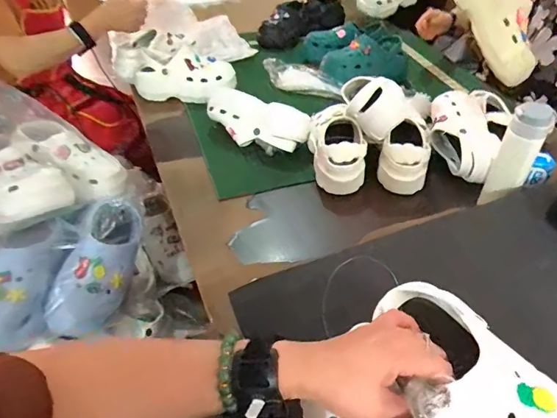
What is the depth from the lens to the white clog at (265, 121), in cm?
92.7
